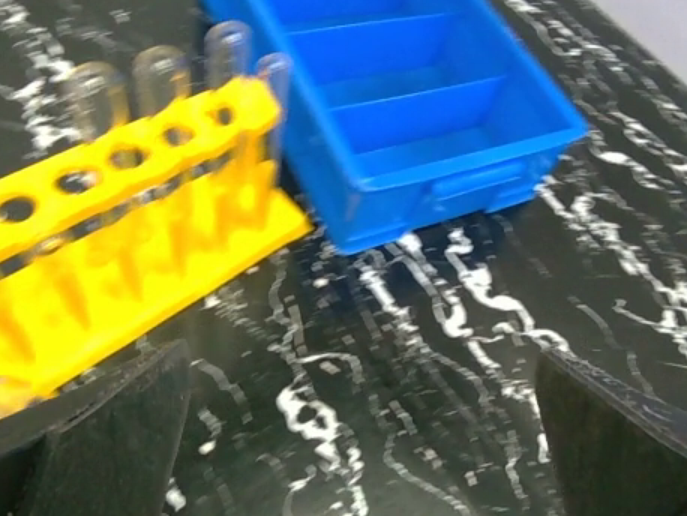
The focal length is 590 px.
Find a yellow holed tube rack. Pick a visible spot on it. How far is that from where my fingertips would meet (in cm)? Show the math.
Where the fingertips would meet: pixel (366, 360), depth: about 14.9 cm
Yellow holed tube rack: pixel (164, 189), depth: about 34.7 cm
Ahead = object depth - fingertip depth = 34.7 - 14.9 = 19.8 cm
Right of the fingertips: about -12.3 cm
Down from the fingertips: about -7.6 cm
Total distance = sqrt(ahead^2 + right^2 + down^2) = sqrt(19.8^2 + (-12.3)^2 + (-7.6)^2) = 24.5 cm
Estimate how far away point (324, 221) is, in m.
0.43
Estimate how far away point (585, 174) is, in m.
0.54
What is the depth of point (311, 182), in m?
0.43
